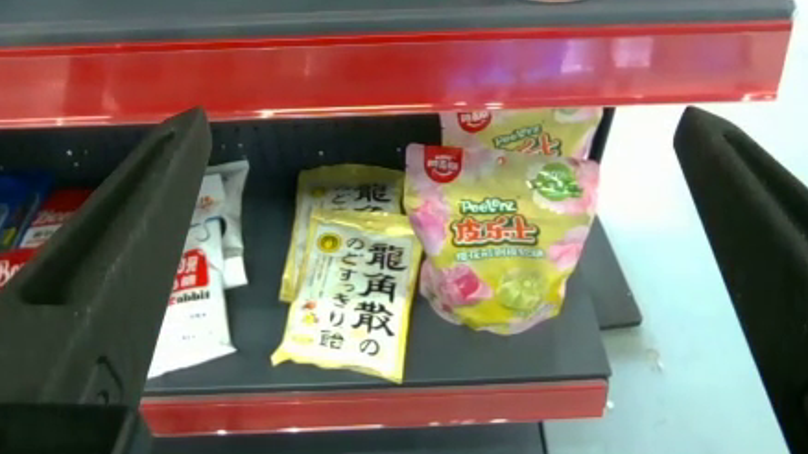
I'm curious how wide the yellow packet at pixel <347, 325> is. No need to be exact. 12 cm
The yellow packet at pixel <347, 325> — how long is it? No need to be exact. 17 cm
How far is the yellow packet at pixel <347, 325> from where the picture was taken? No need to be exact. 62 cm
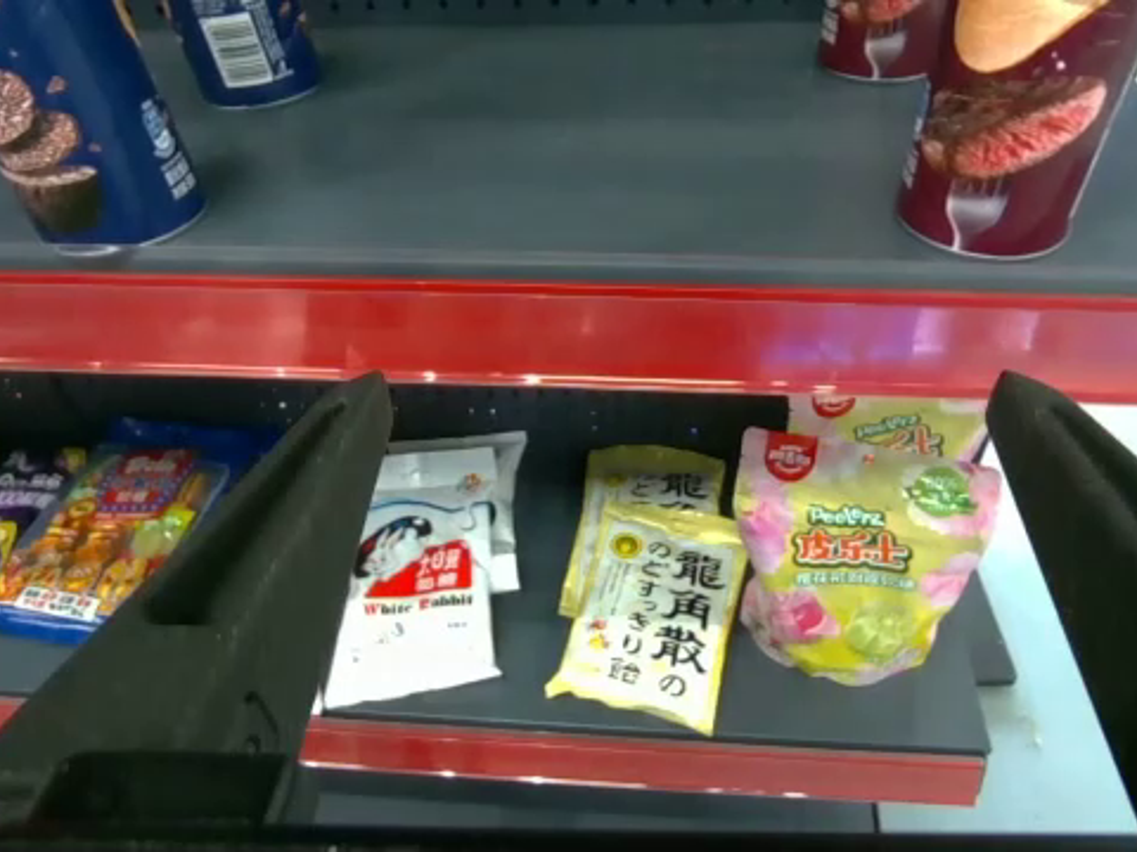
How far is the yellow packet at pixel <645, 649> from where the picture was taken? No need to be exact. 61 cm
